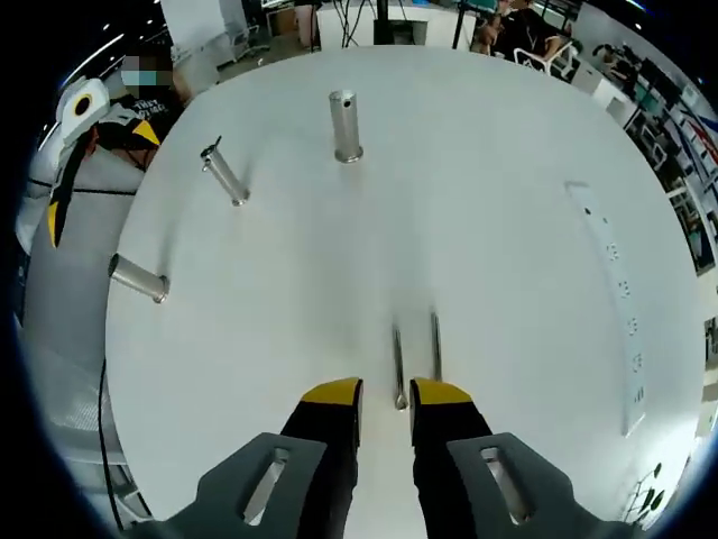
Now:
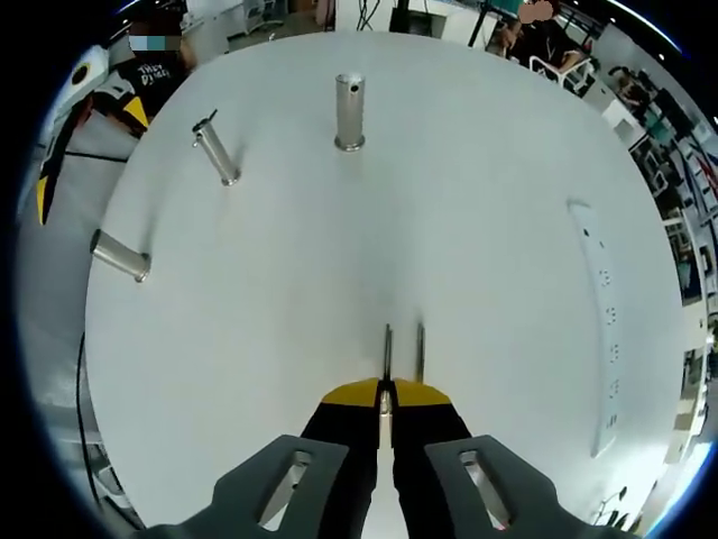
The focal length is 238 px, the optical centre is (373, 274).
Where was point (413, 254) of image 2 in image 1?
[419, 251]
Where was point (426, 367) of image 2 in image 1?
[443, 364]
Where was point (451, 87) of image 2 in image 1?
[439, 90]
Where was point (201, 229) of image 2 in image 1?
[216, 248]
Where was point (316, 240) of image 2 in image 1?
[327, 248]
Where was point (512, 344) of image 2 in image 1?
[525, 329]
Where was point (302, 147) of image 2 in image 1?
[305, 164]
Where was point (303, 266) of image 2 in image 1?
[316, 273]
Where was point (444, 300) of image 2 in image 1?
[454, 292]
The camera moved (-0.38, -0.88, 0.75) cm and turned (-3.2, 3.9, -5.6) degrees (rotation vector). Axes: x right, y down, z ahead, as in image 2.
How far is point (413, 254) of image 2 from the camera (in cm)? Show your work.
Same point in image 1: (419, 251)
Lens distortion: small
Without the rotation = (419, 251) rotated by (3.2, -3.9, 5.6) degrees = (405, 242)
Disparity in y = 242 − 254 = -12 px
Pixels from centre = 242 − 274 = -32 px
Depth = (focal length × move down − pixels from centre × move ahead) ÷ disparity = (238 × (-0.88) − (-32) × 0.75) ÷ (-12) = (-209.44 − (-24)) ÷ (-12) = -185.44 ÷ (-12) = 15.5 cm
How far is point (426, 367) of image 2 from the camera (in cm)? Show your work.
Same point in image 1: (443, 364)
Lens distortion: too large to triangulate
Depth by eye ≈ 13.7 cm
